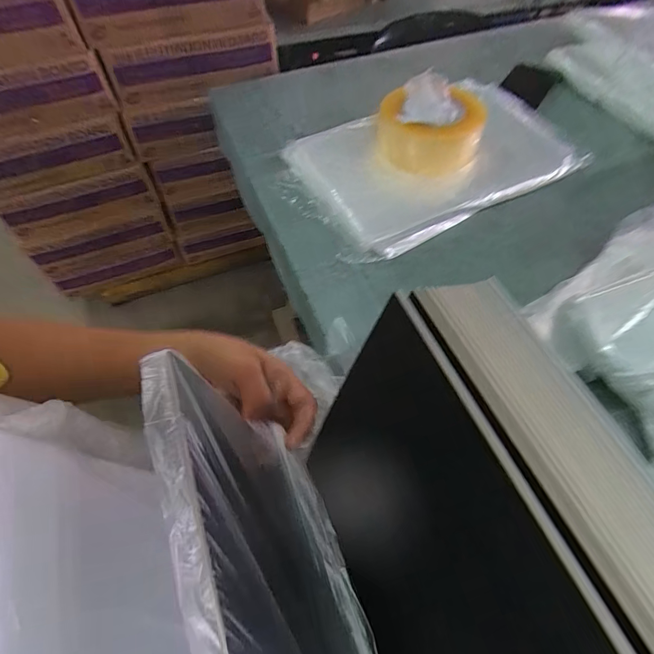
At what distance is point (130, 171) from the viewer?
115.9cm

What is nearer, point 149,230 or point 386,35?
point 386,35

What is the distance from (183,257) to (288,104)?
2.962 ft

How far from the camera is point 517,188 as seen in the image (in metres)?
0.523

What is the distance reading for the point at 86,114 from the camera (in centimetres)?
108.3

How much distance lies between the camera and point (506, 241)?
1.590 feet

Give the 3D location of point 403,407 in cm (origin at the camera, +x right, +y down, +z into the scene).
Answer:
(6.4, 6.7, 33.1)

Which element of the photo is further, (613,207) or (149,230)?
(149,230)

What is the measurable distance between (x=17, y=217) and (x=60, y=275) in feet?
0.735

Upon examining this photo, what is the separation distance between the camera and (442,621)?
1.047 feet

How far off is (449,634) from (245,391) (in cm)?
25.1

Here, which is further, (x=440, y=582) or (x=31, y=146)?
(x=31, y=146)

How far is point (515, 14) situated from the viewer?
1.457 meters

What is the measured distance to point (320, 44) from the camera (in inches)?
59.16

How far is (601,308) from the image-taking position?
12.57 inches

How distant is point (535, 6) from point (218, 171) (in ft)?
4.443

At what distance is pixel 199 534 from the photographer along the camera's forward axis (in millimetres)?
121

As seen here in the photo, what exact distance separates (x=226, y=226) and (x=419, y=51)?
0.771 metres

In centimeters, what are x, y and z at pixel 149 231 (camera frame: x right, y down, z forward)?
(-59.7, -32.0, 133.9)

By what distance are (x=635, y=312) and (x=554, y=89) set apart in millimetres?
582

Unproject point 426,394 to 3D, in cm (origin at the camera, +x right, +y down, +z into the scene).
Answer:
(8.2, 5.5, 32.8)

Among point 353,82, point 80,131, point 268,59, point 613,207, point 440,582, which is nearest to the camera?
point 440,582

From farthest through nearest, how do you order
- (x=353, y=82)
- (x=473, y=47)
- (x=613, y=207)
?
(x=473, y=47) > (x=353, y=82) > (x=613, y=207)
